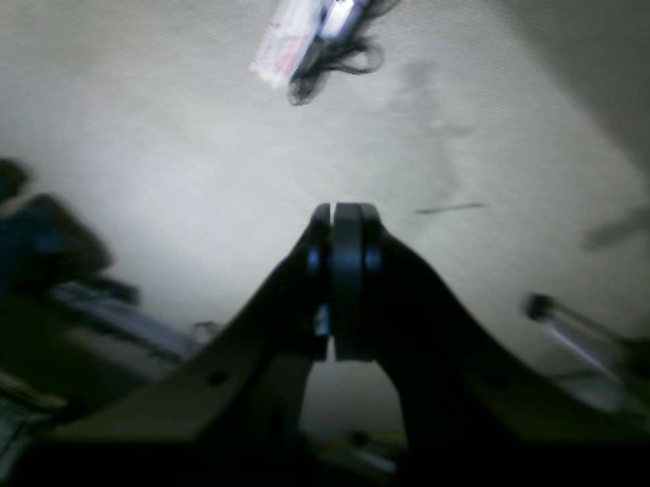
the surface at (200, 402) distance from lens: 55mm.
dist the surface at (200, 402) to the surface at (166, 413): 5mm.
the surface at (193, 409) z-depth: 54mm.
